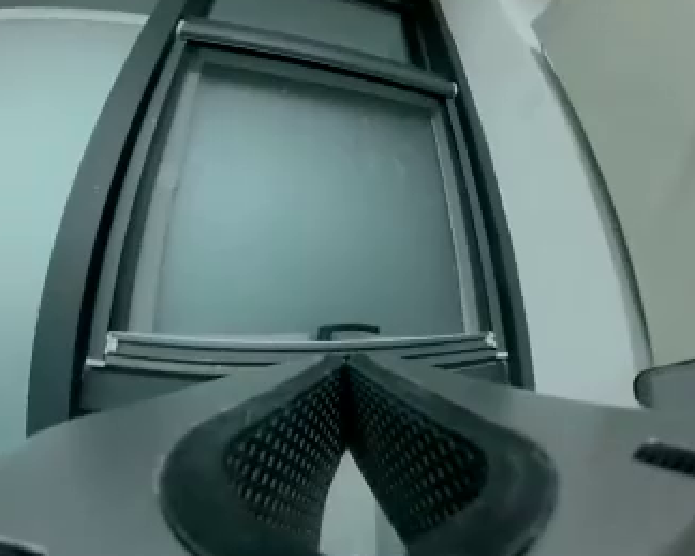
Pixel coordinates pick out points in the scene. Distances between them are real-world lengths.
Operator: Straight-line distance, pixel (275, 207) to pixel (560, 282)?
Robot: ~0.649 m.
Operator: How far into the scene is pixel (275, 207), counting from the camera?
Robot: ~0.707 m.
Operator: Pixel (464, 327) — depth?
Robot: ~0.796 m.
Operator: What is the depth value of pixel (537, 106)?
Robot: ~0.648 m.
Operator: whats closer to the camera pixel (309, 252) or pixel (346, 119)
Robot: Pixel (309, 252).
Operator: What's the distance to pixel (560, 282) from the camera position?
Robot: ~0.633 m.
